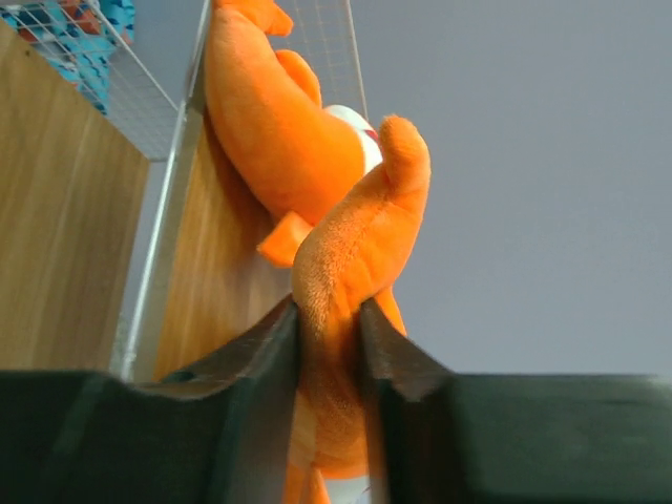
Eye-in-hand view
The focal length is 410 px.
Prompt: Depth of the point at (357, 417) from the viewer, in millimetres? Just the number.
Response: 131

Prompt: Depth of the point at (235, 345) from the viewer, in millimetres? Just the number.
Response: 93

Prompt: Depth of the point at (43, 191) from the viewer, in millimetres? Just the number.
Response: 304

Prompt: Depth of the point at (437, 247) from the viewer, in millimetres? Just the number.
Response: 607

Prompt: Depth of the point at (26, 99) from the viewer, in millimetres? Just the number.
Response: 292

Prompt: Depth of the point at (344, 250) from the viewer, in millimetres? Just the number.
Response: 127

